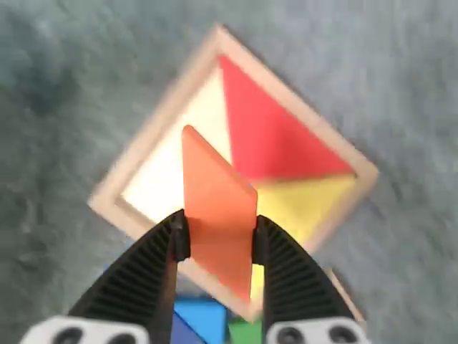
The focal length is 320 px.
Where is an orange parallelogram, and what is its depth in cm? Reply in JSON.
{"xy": [218, 204], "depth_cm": 12.0}
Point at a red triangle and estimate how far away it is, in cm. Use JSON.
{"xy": [275, 137], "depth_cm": 18.0}
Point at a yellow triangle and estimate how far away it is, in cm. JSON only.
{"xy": [308, 204], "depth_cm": 19.3}
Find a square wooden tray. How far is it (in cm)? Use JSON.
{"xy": [154, 130], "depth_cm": 17.8}
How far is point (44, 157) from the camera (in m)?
0.188
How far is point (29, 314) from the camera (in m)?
0.207
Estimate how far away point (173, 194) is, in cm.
19.3
